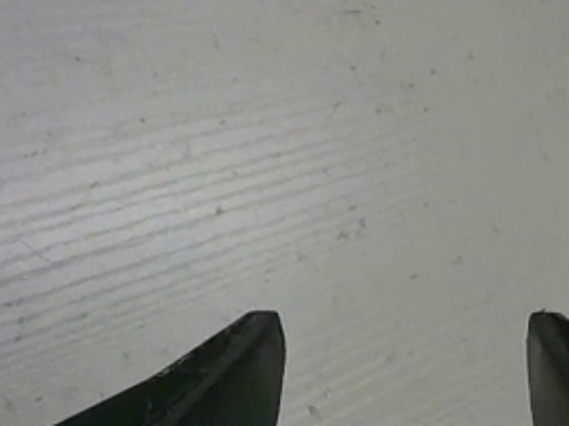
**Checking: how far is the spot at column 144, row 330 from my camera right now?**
21.6 cm

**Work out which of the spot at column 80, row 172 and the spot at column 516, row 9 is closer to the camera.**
The spot at column 80, row 172

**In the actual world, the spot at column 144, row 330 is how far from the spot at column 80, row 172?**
4.3 cm

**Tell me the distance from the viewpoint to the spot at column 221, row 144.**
23.9 cm

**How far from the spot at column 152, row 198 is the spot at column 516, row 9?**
16.0 cm

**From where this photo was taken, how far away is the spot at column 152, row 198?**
22.7 cm

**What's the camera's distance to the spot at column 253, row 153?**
24.2 cm

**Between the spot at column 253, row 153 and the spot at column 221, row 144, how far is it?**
0.9 cm

